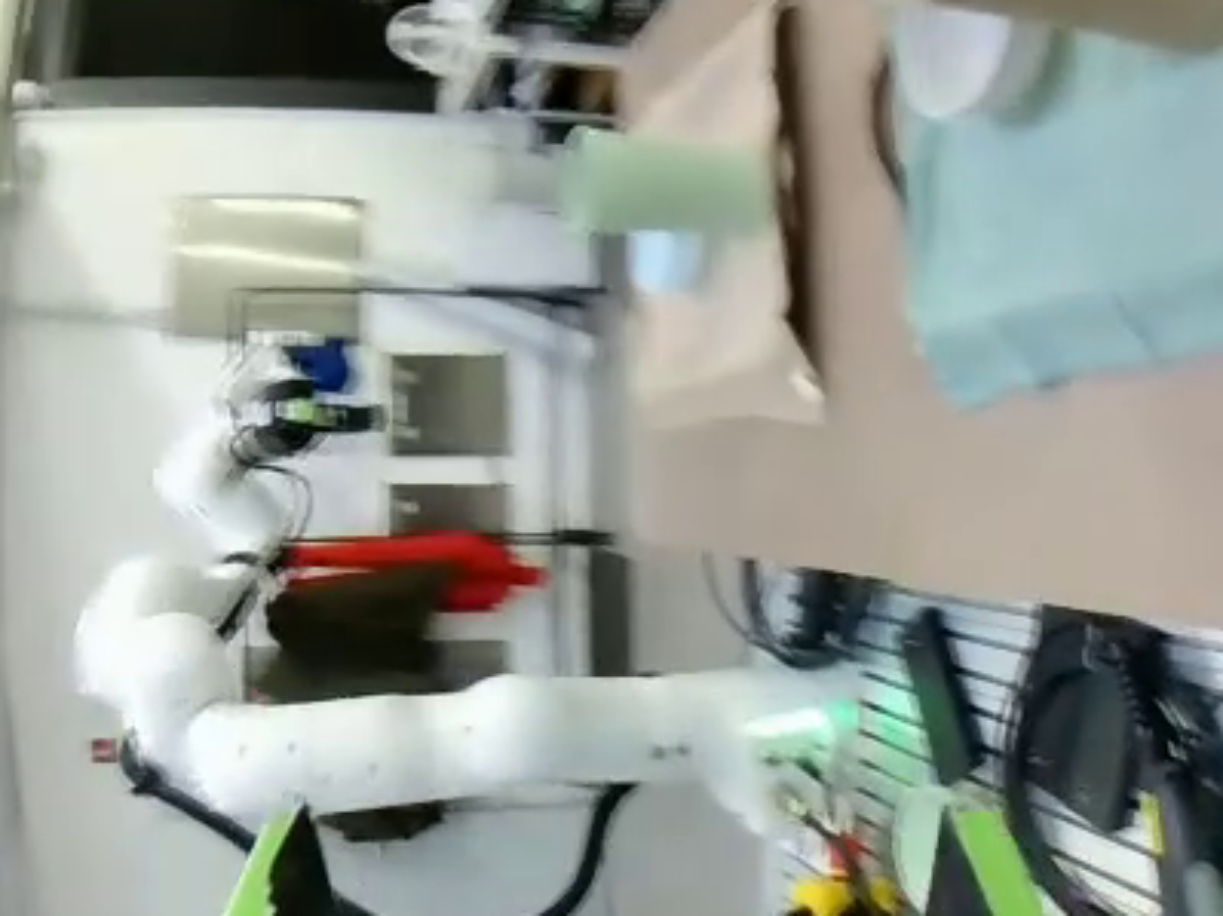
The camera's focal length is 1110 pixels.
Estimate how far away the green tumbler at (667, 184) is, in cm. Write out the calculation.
True size ~ 7.5 cm
Edge pixels: (667, 227), (669, 138)
Size in pixels = sqrt((669 - 667)**2 + (227 - 138)**2) = 89 px
Depth = focal length * true size / size in pixels = 1110 * 7.5 / 89 = 93.5 cm
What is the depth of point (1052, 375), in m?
0.57
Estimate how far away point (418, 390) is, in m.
4.30
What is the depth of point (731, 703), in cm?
111.3
